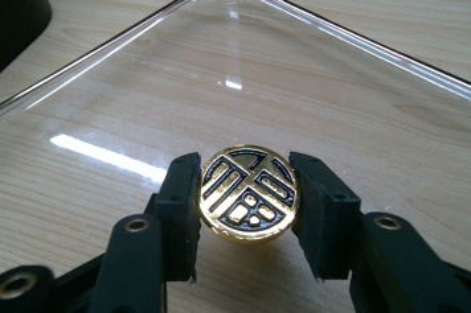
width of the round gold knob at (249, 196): 3.0 cm.
